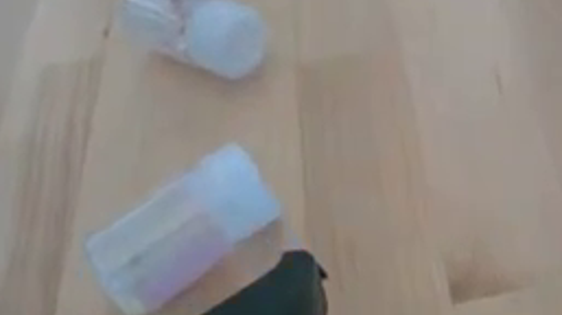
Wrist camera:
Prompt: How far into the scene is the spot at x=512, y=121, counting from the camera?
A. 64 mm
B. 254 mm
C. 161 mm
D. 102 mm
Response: B.

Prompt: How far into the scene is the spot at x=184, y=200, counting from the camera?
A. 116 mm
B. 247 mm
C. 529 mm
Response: B.

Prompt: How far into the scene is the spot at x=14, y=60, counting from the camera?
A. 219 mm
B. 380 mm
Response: B.

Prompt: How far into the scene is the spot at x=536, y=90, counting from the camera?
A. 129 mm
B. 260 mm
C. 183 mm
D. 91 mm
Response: B.

